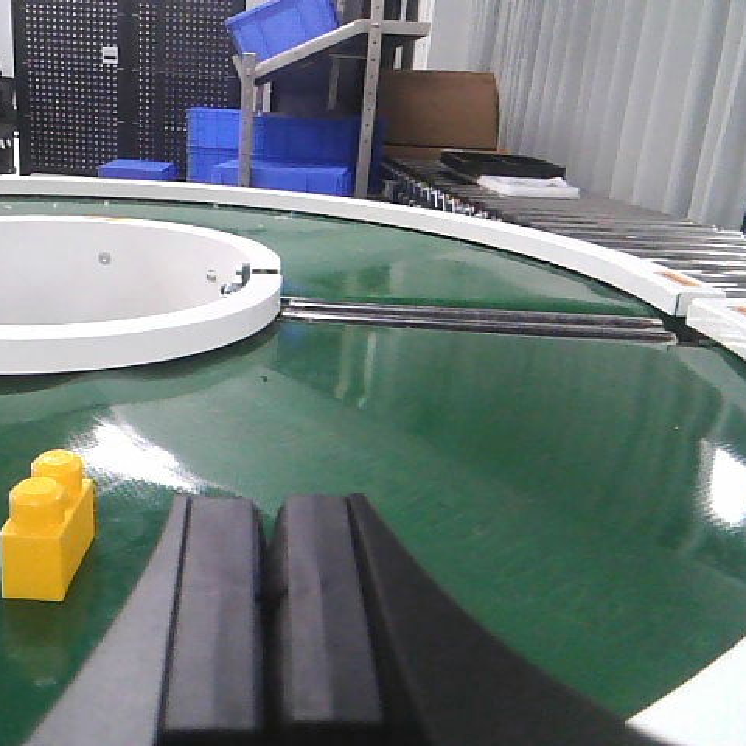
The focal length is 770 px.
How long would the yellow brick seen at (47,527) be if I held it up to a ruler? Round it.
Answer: Around 0.08 metres
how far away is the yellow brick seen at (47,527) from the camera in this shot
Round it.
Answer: Around 0.39 metres
